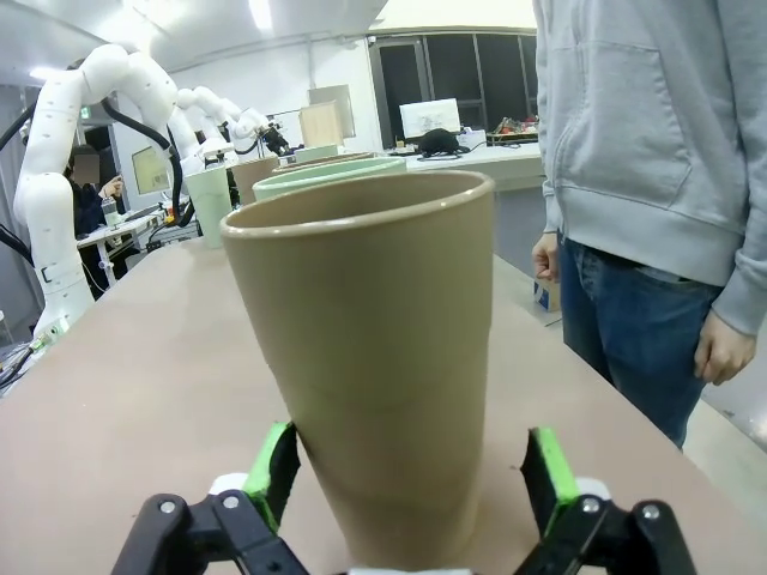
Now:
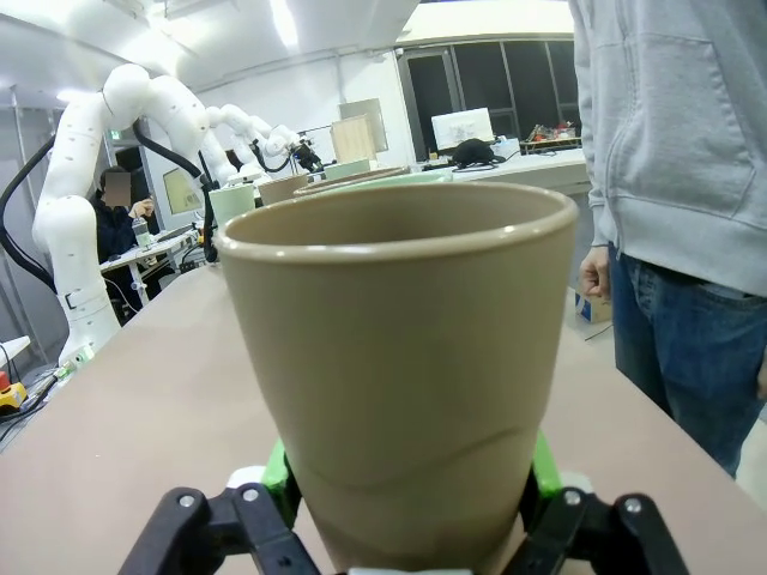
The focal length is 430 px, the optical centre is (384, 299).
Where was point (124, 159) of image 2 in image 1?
[92, 139]
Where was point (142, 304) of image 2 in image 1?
[108, 283]
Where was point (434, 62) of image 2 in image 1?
[405, 52]
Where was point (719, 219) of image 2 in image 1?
[656, 209]
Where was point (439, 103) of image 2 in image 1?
[408, 92]
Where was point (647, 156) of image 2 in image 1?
[592, 150]
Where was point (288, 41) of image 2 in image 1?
[262, 24]
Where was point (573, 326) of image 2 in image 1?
[531, 311]
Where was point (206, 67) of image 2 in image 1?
[179, 48]
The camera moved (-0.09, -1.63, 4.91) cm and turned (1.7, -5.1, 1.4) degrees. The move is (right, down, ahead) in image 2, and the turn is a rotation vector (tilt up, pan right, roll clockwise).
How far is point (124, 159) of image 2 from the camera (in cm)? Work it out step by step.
In image 1: (92, 139)
Lens distortion: too large to triangulate
Depth ≈ 533.5 cm
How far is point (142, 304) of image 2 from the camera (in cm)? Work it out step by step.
In image 1: (108, 283)
Lens distortion: too large to triangulate
Depth ≈ 235.7 cm
